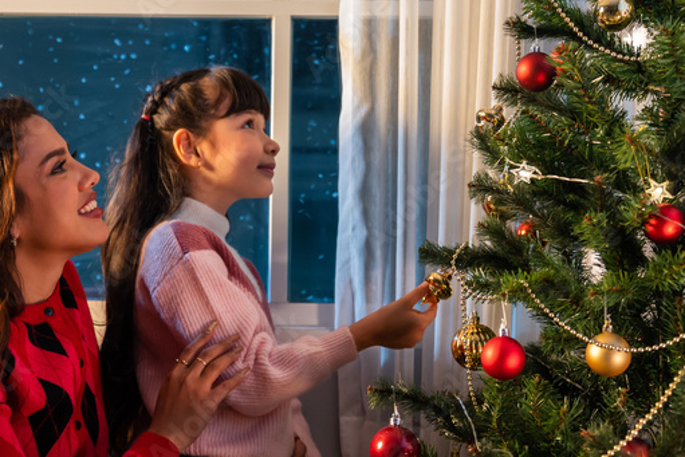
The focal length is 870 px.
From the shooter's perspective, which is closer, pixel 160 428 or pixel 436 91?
pixel 160 428

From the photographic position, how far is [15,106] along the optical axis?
145cm

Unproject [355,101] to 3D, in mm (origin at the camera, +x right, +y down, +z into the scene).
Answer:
(27, -275, 1881)

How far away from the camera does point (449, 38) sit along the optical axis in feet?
6.03

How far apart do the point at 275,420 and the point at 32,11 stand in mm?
1210

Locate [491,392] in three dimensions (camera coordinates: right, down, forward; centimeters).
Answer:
(20, 23, 122)

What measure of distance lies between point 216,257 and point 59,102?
904mm

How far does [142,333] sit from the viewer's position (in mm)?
1530

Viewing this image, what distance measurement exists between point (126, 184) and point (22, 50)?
704 mm

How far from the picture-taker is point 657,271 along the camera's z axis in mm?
1116

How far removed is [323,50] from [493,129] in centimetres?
85

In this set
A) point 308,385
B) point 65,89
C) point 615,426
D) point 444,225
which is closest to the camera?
point 615,426

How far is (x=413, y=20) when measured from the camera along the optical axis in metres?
1.85

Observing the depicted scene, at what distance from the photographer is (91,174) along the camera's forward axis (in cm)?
147

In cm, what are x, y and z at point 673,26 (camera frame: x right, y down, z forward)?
(41, -25, 111)

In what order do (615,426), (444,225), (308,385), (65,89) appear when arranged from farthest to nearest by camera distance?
1. (65,89)
2. (444,225)
3. (308,385)
4. (615,426)

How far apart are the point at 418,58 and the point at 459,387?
70cm

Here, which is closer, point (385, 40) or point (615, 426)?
point (615, 426)

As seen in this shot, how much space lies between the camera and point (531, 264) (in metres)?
1.27

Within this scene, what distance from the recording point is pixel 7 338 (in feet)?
4.17

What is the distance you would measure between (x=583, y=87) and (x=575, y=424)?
46 cm

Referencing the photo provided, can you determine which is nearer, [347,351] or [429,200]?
[347,351]

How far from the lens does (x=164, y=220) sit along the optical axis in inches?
63.3
